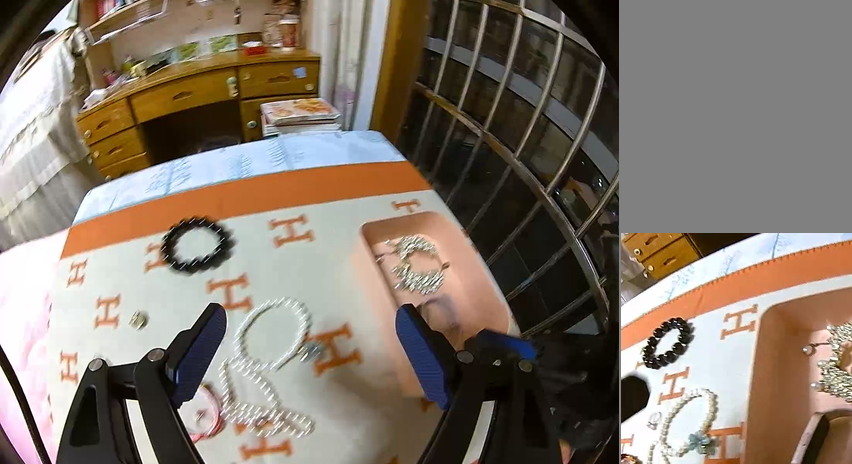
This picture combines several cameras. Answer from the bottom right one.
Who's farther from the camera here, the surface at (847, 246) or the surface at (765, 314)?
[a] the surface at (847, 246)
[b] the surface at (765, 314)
[a]
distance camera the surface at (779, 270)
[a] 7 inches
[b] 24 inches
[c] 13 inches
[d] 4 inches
[c]
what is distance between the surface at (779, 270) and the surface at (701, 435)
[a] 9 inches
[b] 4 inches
[a]
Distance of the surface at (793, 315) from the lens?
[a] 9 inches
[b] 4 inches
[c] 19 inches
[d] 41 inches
[a]
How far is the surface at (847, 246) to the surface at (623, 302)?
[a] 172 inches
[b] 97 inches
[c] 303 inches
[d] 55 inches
[d]
